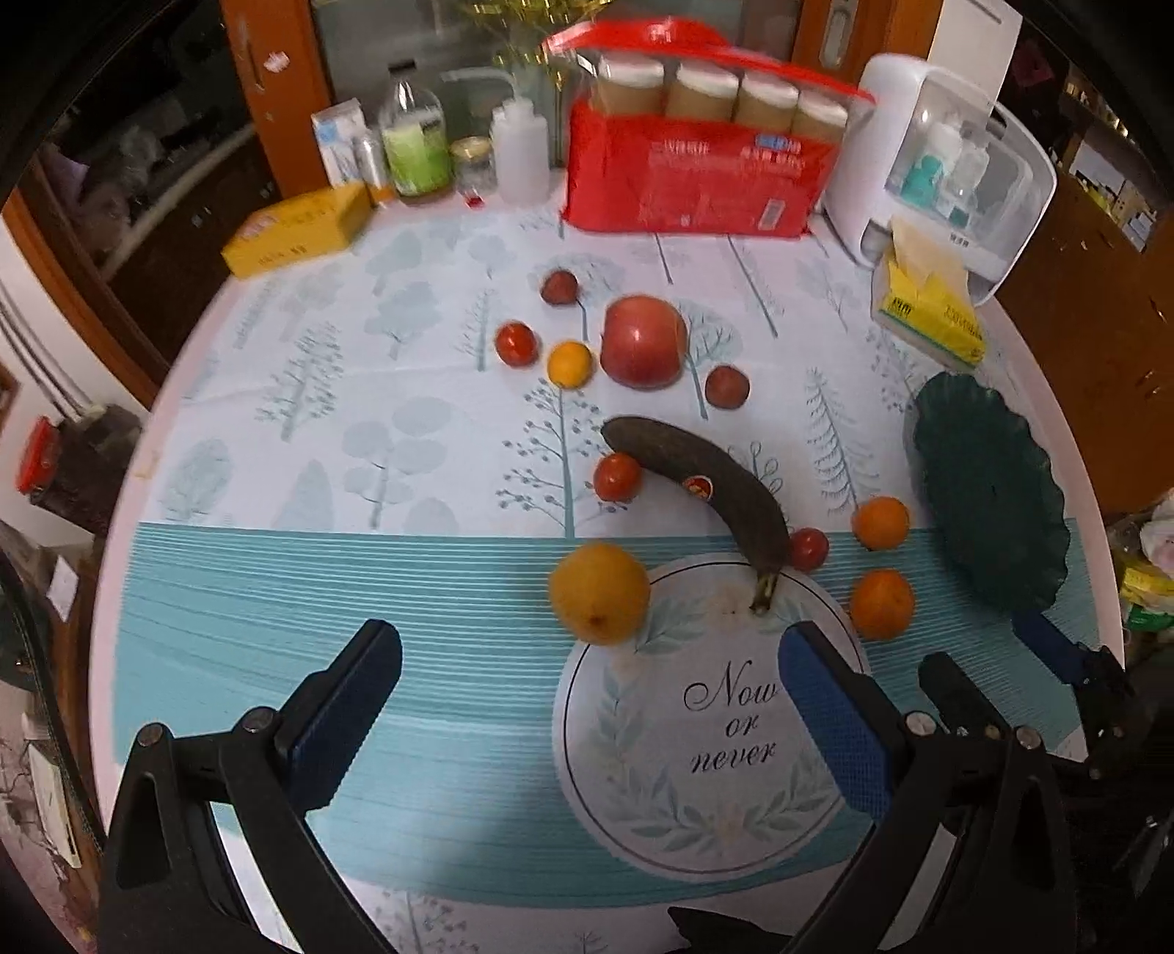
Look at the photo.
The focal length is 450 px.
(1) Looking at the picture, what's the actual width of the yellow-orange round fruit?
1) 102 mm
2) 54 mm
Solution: 2
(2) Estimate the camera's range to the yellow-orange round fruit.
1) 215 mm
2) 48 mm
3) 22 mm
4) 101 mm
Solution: 1
